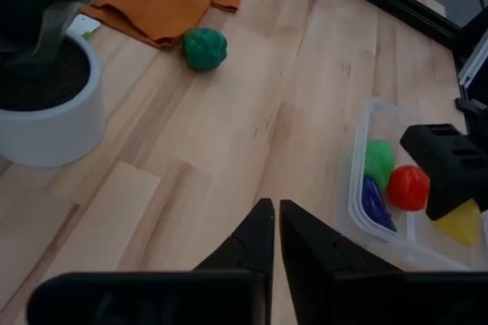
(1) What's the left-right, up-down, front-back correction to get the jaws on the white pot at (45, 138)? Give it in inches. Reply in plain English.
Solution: Should be 6.3 inches to the left, 0.1 inches up and 4.3 inches forward.
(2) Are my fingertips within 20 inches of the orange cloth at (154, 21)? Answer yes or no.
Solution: yes
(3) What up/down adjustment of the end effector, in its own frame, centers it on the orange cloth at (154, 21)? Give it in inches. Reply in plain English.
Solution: The up/down offset of the orange cloth at (154, 21) from the tool axis, in the gripper's frame, is 4.0 inches up.
